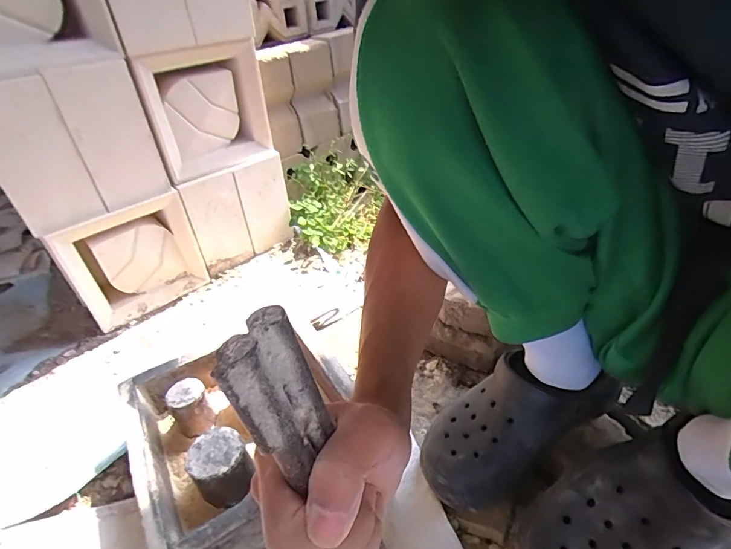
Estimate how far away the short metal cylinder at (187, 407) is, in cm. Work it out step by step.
Endpoints: (177, 381), (205, 431)
Real size: about 7.0 cm
Apparent size = sqrt((205 - 177)^2 + (431 - 381)^2) = 57 px
Focal length: about 410 px
Distance from the camera = focal length * real size / apparent size = 410 * 7.0 / 57 = 50.4 cm
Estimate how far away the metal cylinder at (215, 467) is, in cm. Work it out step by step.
Endpoints: (201, 434), (242, 499)
Real size: about 8.3 cm
Apparent size = sqrt((242 - 201)^2 + (499 - 434)^2) = 77 px
Distance from the camera = focal length * real size / apparent size = 410 * 8.3 / 77 = 44.2 cm
